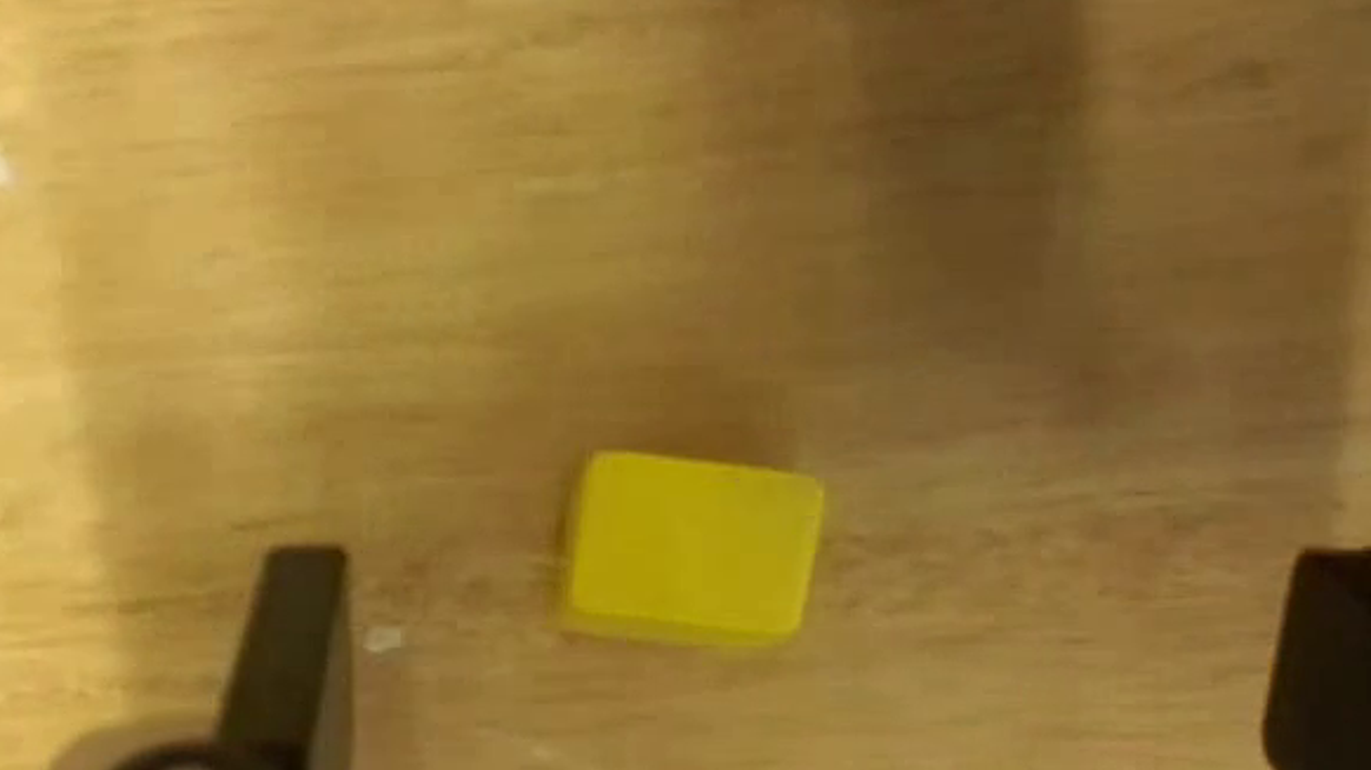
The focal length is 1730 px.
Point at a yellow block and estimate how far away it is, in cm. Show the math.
Position in the image: (696, 533)
Edge pixels: (571, 538), (812, 568)
Size in pixels = √((812 - 571)² + (568 - 538)²) = 243 px
True size ≈ 2.8 cm
Depth = focal length · true size / size in pixels = 1730 · 2.8 / 243 = 19.9 cm
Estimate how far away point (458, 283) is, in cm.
21.1
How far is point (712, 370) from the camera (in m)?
0.22
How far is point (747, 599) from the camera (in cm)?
20.4
